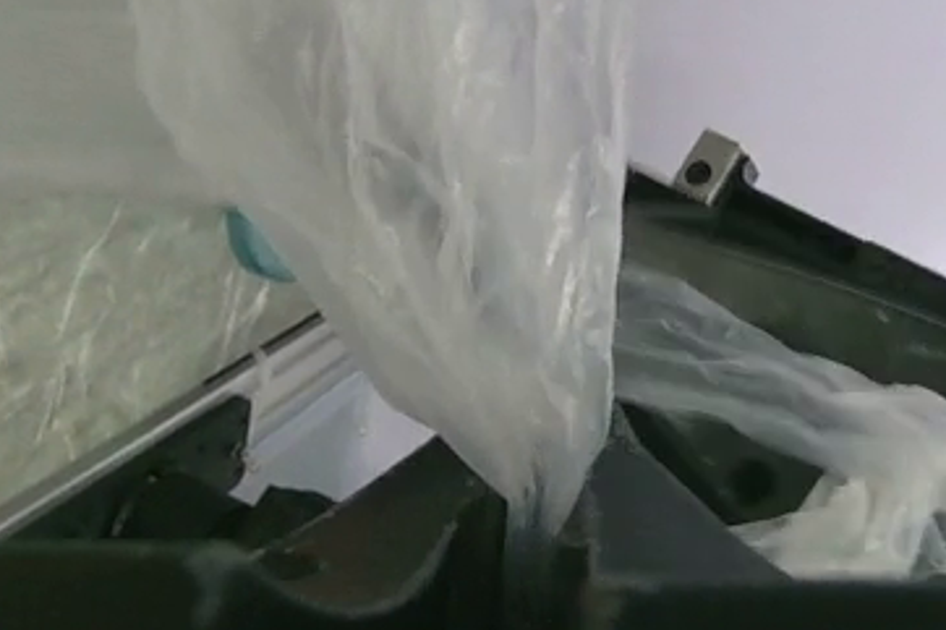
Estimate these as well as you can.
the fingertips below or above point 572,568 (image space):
above
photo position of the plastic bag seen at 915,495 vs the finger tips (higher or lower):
lower
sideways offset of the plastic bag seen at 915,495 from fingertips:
2.4 inches right
